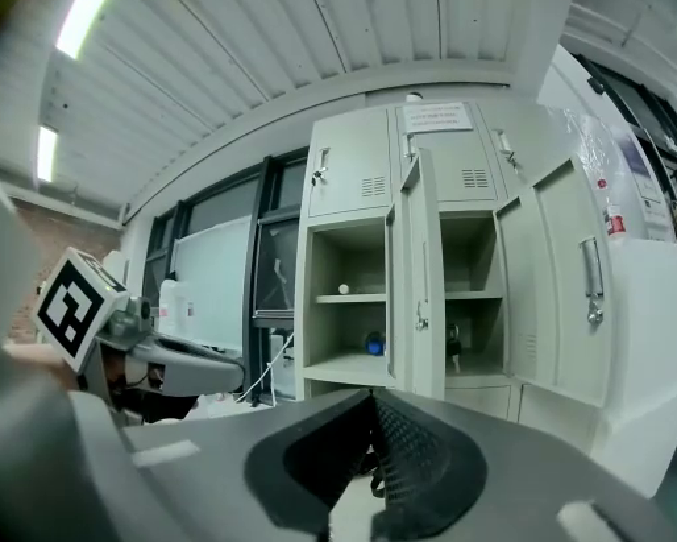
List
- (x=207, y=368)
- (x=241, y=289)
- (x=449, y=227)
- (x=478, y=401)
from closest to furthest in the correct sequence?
(x=207, y=368) < (x=478, y=401) < (x=449, y=227) < (x=241, y=289)

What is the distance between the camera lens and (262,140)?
5.605ft

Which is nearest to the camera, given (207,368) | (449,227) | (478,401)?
(207,368)

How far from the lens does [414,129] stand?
55.1 cm

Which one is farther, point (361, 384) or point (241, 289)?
point (241, 289)

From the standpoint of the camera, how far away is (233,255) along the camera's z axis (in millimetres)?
1873

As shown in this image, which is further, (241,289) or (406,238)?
(241,289)

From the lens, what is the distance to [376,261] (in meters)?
0.921

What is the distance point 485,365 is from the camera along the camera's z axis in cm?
42.4

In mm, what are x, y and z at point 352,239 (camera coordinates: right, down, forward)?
(49, -117, 735)

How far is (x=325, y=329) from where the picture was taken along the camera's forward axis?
700 millimetres

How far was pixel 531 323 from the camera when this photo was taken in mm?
288

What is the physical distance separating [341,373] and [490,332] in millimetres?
473

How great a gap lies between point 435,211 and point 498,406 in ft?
1.566

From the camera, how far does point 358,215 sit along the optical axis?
1.840 ft

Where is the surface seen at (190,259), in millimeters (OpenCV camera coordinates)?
(-1810, -173, 2239)

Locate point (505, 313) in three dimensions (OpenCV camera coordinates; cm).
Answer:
(39.0, 9.4, 36.4)

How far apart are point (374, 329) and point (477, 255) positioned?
53.0cm

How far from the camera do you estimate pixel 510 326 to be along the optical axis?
35.2 centimetres

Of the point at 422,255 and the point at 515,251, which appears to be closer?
the point at 422,255

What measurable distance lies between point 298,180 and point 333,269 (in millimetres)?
1392

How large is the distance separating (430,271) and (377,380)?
13.46 inches

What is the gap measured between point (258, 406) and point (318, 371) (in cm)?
125.8
